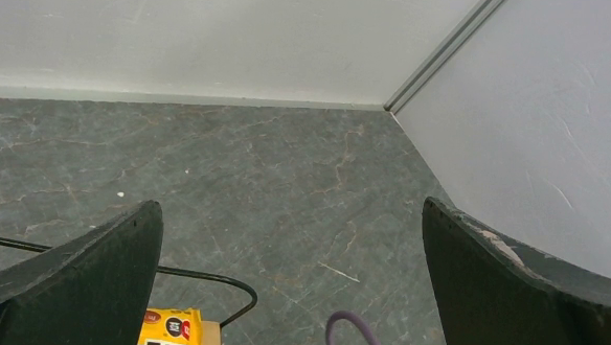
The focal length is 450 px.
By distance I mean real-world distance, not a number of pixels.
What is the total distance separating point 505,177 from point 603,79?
233 millimetres

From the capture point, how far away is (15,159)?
487 millimetres

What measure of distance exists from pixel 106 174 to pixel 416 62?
2.179ft

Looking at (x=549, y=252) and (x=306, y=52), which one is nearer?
(x=306, y=52)

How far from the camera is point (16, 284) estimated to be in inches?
3.13

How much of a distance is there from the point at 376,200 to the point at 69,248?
0.707 m

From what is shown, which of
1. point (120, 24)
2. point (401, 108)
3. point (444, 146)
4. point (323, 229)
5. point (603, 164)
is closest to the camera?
point (120, 24)

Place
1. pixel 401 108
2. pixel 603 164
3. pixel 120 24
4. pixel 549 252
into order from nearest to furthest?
pixel 120 24 → pixel 603 164 → pixel 549 252 → pixel 401 108

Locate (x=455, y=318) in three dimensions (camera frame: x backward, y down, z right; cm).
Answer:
(-12.1, 3.8, 3.9)

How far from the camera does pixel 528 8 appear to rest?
81.4 centimetres

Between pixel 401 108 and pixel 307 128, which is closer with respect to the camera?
pixel 307 128

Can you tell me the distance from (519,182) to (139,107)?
0.681 m

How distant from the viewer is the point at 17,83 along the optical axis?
543 mm

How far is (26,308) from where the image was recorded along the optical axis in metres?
0.074

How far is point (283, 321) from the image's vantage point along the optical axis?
54.4 centimetres

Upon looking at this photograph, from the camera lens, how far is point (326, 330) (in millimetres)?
556

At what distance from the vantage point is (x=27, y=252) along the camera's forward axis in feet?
1.440

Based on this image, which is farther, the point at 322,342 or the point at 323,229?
the point at 323,229

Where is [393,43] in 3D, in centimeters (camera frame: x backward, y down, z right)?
(-85.2, -24.6, 16.8)

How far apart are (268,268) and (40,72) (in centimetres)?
38.0

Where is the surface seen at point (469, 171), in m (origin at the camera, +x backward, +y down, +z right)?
(-0.925, -0.002, 0.332)

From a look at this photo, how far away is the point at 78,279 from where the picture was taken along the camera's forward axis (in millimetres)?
92

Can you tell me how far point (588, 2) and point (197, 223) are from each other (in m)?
0.719
